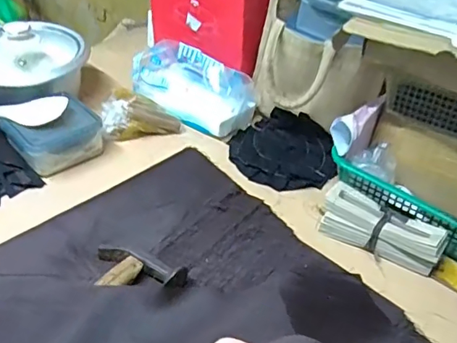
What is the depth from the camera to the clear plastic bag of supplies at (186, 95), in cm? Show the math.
Opposite edges: (134, 57), (252, 119)
Real size across the line of sight ≈ 23.6 cm
Apparent size = sqrt((252 - 134)^2 + (119 - 57)^2) = 133 px
Focal length ≈ 490 px
Distance = focal length * real size / apparent size = 490 * 23.6 / 133 = 86.9 cm
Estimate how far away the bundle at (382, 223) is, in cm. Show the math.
Opposite edges: (323, 202), (441, 258)
Real size across the line of sight ≈ 18.0 cm
Apparent size = sqrt((441 - 323)^2 + (258 - 202)^2) = 131 px
Distance = focal length * real size / apparent size = 490 * 18.0 / 131 = 67.3 cm
